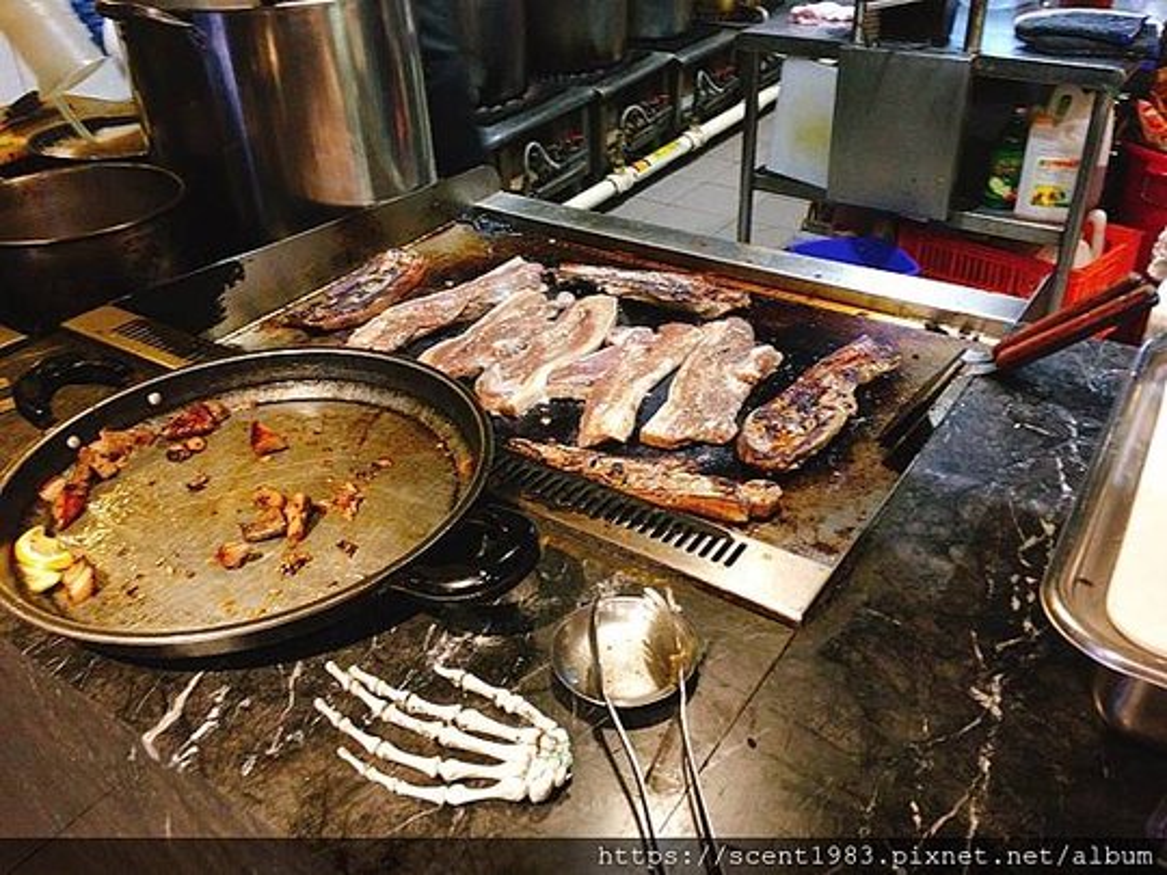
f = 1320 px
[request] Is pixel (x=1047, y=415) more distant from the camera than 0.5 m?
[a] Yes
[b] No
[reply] [a] Yes
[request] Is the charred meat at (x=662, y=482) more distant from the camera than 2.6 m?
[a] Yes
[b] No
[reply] [b] No
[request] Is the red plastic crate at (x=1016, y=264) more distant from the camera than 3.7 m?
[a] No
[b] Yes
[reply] [a] No
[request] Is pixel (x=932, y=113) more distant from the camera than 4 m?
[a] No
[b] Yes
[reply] [a] No
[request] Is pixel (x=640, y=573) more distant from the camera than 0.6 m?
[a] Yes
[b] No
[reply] [a] Yes
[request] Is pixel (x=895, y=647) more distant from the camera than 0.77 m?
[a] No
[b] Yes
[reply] [b] Yes
